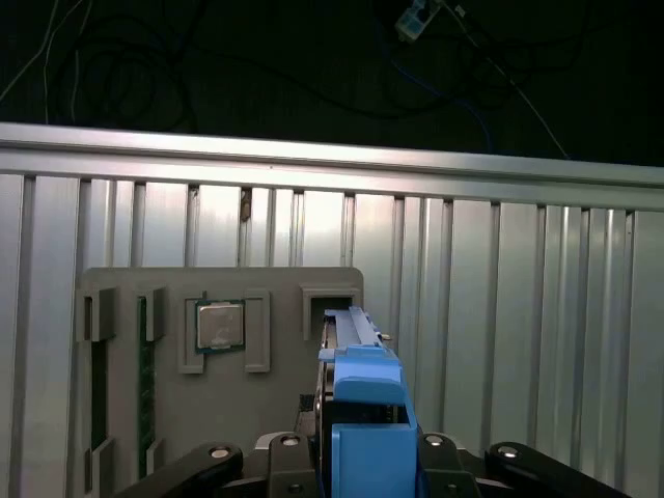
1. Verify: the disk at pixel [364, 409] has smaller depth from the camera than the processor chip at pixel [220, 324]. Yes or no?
Yes.
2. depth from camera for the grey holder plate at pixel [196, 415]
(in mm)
~304 mm.
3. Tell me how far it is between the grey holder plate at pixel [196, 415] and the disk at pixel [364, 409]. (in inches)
~9.1 in.
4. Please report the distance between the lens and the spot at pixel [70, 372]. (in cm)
~30.4 cm.
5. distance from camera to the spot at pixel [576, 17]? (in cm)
~123.2 cm.
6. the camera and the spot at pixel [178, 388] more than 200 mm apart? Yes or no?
Yes.
